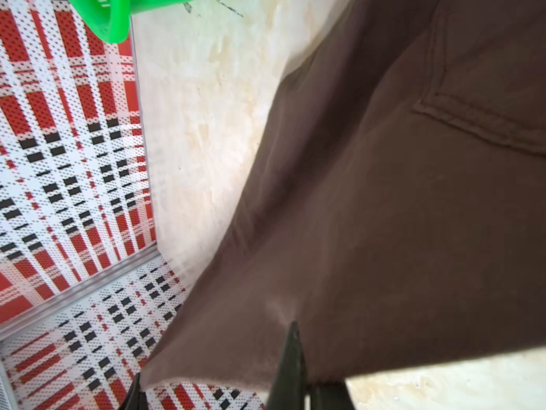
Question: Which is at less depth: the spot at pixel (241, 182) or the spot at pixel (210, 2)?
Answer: the spot at pixel (210, 2)

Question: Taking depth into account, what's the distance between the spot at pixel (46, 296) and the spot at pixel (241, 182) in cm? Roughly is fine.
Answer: approximately 73 cm

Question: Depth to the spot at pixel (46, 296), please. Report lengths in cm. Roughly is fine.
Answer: approximately 78 cm

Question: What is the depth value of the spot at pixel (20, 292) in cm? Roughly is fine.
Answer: approximately 72 cm

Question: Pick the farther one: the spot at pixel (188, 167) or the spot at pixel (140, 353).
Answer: the spot at pixel (140, 353)

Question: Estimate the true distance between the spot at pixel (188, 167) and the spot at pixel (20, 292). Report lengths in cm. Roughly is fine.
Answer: approximately 57 cm

